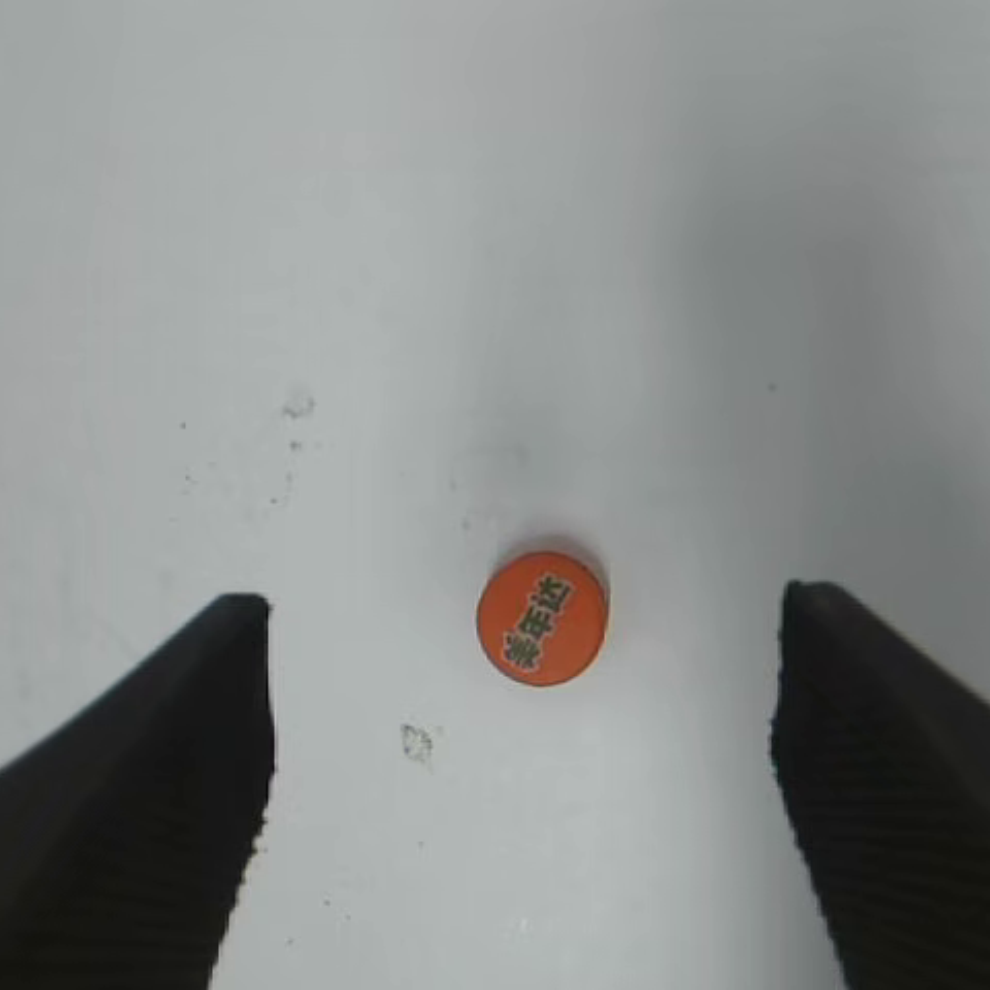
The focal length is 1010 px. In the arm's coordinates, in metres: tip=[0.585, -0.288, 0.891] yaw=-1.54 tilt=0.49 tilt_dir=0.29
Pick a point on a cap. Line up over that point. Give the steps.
Cap: pixel (541, 615)
Spot straight below the gripper: (582, 594)
Error right in the image ≈ -0.009 m
Error up in the image ≈ -0.004 m
Image right, in the arm's axes = (cos(yaw), sin(yaw)) = (cos(-1.54), sin(-1.54)) = (0.031, -1.000)
Image up, in the arm's axes = (-sin(yaw), cos(yaw)) = (1.000, 0.031)
Move = error right × image right + error up × image up = -0.009 × (0.031, -1.000) + (-0.004) × (1.000, 0.031) = (-0.004, 0.009) m
Target = tip + move = (0.585, -0.288) + (-0.004, 0.009) = (0.581, -0.279) m
Distance to move = √((-0.004)² + 0.009²) = 0.010 m
Lined up already (within 0.02 m)? 0.010 < 0.02, so yes
